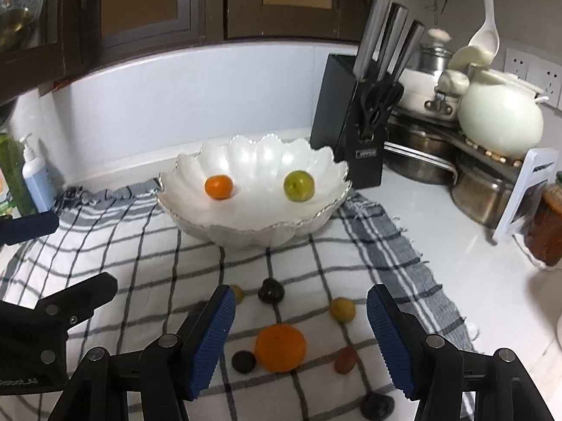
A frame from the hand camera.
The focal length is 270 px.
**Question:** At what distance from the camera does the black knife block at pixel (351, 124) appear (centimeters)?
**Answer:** Approximately 40.4 cm

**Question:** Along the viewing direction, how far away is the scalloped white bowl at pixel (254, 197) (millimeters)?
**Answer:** Approximately 432 mm

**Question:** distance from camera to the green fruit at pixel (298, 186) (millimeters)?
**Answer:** Approximately 397 mm

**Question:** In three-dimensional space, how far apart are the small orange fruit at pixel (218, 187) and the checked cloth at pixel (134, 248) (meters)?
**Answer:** Approximately 0.163 m

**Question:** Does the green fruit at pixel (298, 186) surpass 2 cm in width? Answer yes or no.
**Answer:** Yes

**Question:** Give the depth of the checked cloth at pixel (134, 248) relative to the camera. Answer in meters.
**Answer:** Approximately 0.329 m

